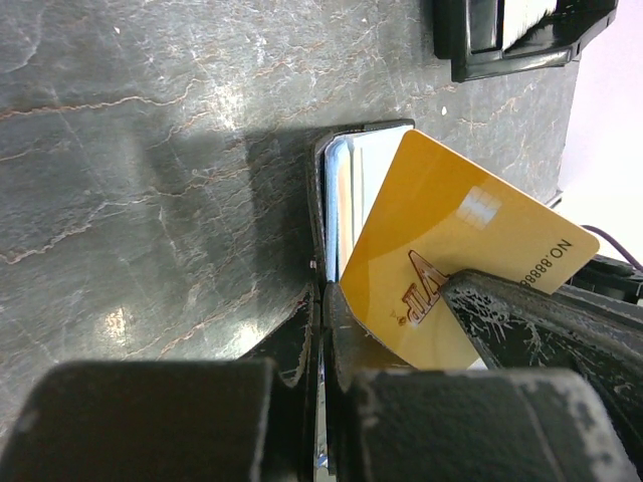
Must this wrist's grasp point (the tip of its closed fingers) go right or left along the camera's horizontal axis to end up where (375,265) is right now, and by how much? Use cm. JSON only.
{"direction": "right", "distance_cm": 1.8}

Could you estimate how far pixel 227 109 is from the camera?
153 mm

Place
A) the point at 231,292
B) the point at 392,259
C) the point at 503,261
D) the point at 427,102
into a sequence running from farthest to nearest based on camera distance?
the point at 427,102
the point at 231,292
the point at 392,259
the point at 503,261

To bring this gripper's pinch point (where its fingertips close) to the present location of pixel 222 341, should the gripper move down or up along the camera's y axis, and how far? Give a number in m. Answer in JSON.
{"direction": "down", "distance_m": 0.025}

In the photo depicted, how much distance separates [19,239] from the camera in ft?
0.364

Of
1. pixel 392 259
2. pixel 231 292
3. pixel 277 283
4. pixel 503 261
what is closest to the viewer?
pixel 503 261

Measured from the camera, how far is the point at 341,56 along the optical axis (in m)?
0.195

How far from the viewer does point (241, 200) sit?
16.8 centimetres

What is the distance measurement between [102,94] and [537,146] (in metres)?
0.532

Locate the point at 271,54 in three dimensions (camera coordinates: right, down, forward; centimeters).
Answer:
(-2.3, -7.8, 16.3)

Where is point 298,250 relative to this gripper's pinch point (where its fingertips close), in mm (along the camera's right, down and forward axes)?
(-13, -15, 53)

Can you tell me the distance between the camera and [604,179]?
663 millimetres

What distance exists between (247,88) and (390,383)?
0.492 feet

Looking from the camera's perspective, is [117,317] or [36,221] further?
[117,317]

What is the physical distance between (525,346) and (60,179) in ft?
0.462

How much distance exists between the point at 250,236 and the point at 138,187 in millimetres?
55

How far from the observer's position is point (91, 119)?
118 mm

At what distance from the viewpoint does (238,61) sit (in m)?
0.152

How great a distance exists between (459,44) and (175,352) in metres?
0.221

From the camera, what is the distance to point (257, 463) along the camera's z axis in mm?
31

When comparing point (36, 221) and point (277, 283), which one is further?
point (277, 283)

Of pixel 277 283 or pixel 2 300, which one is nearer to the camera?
pixel 2 300

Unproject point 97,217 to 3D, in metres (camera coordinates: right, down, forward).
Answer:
(-0.074, -0.008, 0.126)

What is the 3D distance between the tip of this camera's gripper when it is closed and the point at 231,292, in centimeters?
4.8

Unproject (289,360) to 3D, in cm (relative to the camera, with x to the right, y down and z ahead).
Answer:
(-0.8, 2.4, 7.9)

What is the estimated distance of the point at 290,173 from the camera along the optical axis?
0.186 m

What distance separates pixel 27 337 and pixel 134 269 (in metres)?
0.036
